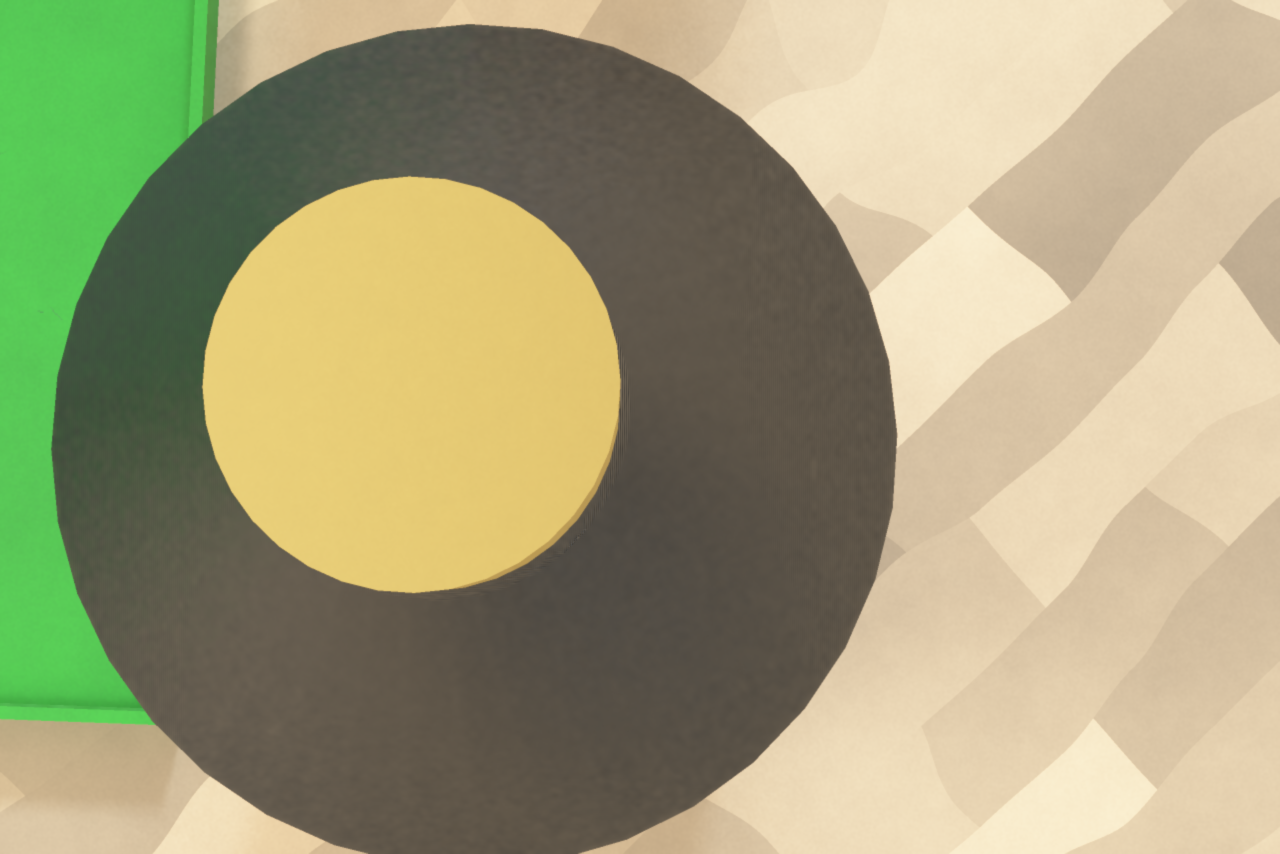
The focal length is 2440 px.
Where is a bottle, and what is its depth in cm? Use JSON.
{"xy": [474, 444], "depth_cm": 17.5}
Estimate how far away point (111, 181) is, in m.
0.485
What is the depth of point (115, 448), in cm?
23.3
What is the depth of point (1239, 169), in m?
0.491
